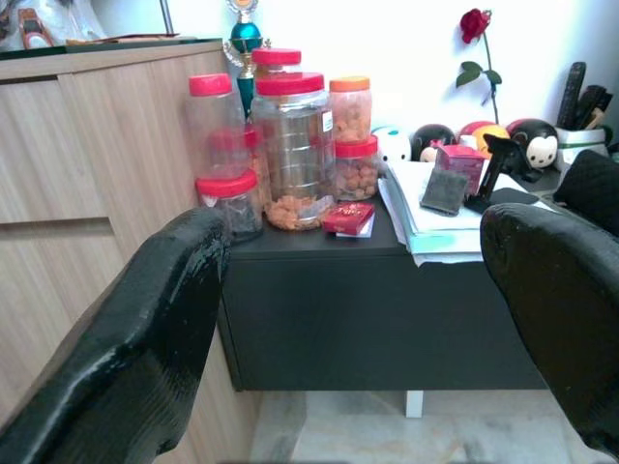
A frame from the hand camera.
From the lens, the spot at pixel (594, 402) is about 67 mm away.
Comparing the spot at pixel (605, 146) and the spot at pixel (296, 79), the smaller distance from the camera belongs to the spot at pixel (296, 79).
The range from the camera to the spot at pixel (371, 26) is 851 mm.
The spot at pixel (424, 117) sits 926 mm from the camera.
The spot at pixel (478, 426) is at a depth of 901 mm.
